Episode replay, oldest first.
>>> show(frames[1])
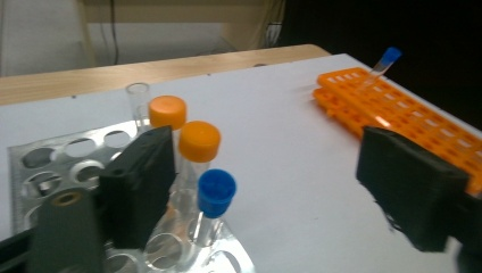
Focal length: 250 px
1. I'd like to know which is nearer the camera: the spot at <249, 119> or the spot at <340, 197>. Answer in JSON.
{"result": "spot at <340, 197>"}
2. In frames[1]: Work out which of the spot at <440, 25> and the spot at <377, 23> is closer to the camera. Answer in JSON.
{"result": "spot at <440, 25>"}
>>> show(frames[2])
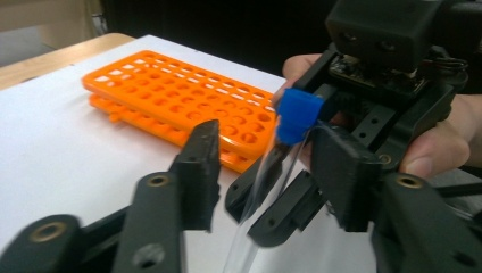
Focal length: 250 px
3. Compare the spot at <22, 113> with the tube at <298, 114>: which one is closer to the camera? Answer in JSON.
{"result": "tube at <298, 114>"}
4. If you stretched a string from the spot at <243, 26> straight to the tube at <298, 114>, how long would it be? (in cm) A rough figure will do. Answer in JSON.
{"result_cm": 107}
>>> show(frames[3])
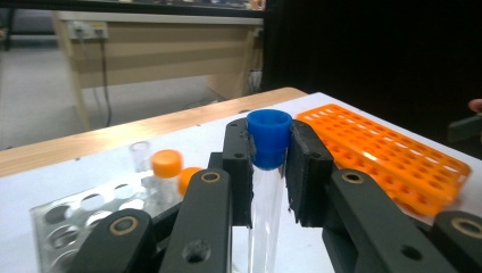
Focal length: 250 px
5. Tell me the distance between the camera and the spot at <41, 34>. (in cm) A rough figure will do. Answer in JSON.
{"result_cm": 313}
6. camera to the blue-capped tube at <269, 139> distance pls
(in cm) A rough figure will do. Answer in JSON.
{"result_cm": 10}
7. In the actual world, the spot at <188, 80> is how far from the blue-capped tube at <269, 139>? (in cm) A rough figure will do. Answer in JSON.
{"result_cm": 258}
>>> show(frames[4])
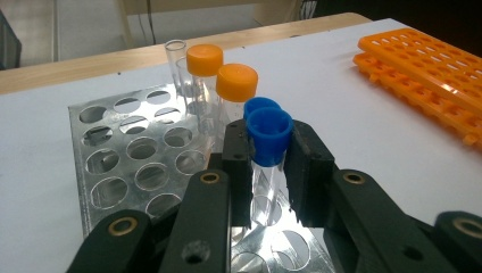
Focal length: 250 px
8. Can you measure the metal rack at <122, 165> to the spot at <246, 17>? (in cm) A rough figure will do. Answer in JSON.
{"result_cm": 237}
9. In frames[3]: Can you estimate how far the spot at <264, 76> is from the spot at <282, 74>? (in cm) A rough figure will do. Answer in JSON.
{"result_cm": 12}
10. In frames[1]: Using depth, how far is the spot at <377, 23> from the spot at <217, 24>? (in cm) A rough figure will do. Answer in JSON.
{"result_cm": 148}
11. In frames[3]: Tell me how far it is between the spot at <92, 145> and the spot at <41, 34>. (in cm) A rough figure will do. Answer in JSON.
{"result_cm": 379}
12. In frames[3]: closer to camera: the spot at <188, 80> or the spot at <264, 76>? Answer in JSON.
{"result": "spot at <264, 76>"}
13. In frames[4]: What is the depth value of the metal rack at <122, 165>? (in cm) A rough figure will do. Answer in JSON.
{"result_cm": 14}
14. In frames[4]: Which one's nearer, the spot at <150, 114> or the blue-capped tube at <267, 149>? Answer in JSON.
{"result": "blue-capped tube at <267, 149>"}
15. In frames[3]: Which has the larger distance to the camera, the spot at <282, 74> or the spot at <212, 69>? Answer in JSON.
{"result": "spot at <212, 69>"}
